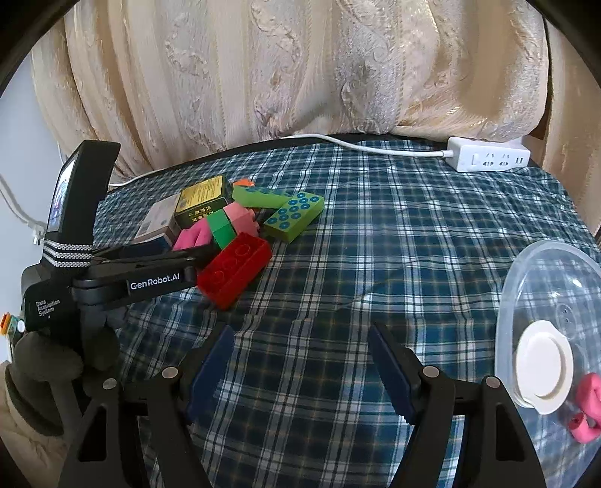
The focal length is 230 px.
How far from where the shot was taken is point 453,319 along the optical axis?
135mm

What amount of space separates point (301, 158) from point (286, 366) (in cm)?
29.7

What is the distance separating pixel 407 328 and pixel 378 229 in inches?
3.90

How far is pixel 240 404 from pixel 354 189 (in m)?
0.238

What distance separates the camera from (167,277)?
0.129 meters

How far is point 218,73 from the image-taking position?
28.7 cm

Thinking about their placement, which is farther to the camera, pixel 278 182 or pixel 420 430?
pixel 278 182

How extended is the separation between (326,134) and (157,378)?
422 millimetres

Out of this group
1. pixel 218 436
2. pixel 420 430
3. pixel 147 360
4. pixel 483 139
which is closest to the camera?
pixel 420 430

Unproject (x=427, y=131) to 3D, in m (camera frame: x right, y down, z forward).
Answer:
(0.194, -0.204, 0.276)

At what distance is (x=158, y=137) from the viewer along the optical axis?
0.397 metres

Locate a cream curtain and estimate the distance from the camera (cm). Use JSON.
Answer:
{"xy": [301, 68], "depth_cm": 26.5}

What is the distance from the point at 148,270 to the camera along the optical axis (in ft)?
0.381

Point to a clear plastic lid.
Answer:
(541,300)

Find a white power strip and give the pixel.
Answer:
[488,158]

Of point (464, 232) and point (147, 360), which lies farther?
point (464, 232)

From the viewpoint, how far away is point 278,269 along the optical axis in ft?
0.644

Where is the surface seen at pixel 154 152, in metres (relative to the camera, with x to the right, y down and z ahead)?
(-0.369, -0.279, 0.441)

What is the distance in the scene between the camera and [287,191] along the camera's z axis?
0.897ft

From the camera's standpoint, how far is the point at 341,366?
0.135 metres
